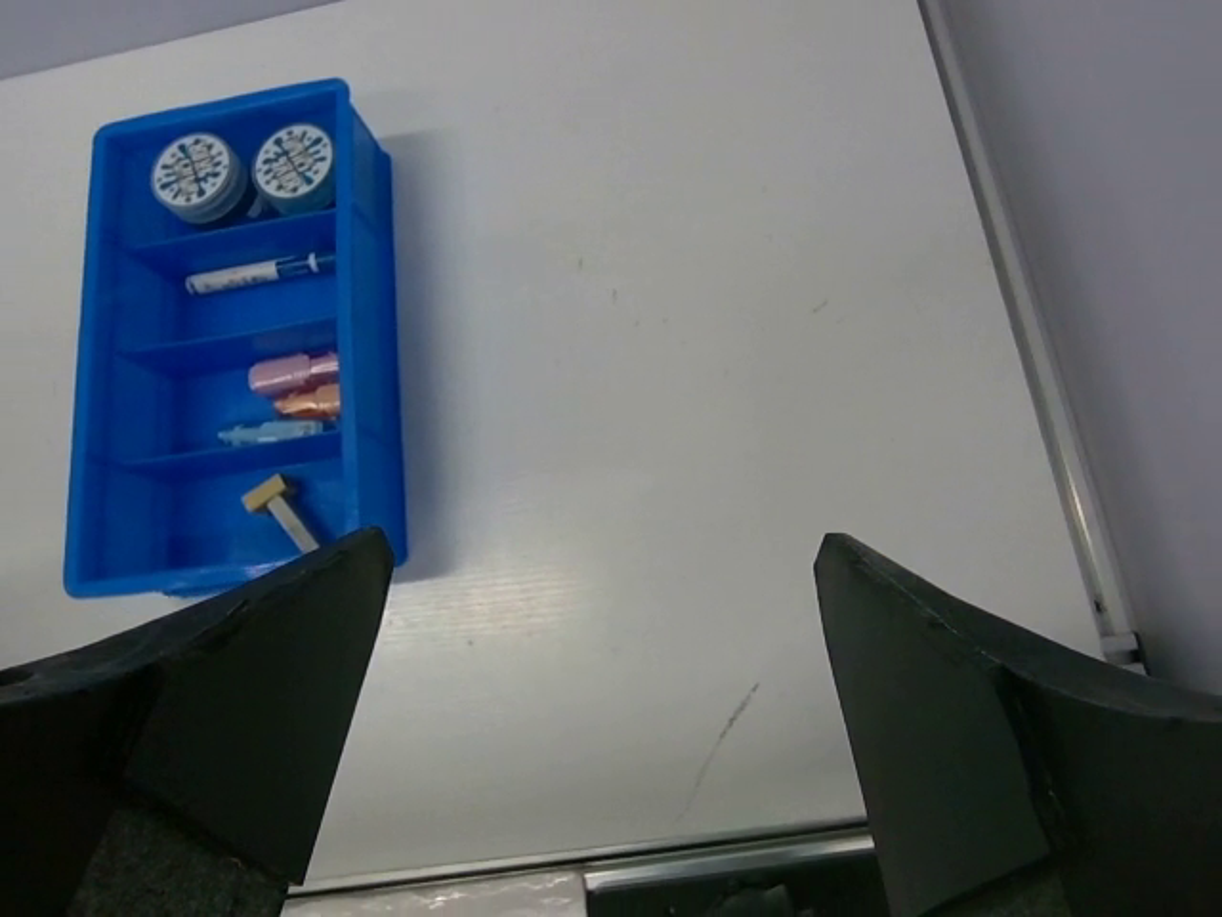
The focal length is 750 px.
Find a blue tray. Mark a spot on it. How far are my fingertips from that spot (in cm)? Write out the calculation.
Where the fingertips would meet: pixel (598, 549), depth ~ 14.9 cm
Blue tray: pixel (159, 520), depth ~ 53.8 cm
Ahead = object depth - fingertip depth = 53.8 - 14.9 = 38.9 cm
Right of the fingertips ~ -33.4 cm
Down from the fingertips ~ 3.0 cm
Distance = sqrt(ahead**2 + right**2 + down**2) = sqrt(38.9**2 + (-33.4)**2 + 3.0**2) = 51.4 cm
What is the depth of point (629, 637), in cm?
49.9
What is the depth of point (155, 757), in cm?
7.9
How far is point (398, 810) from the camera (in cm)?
49.3
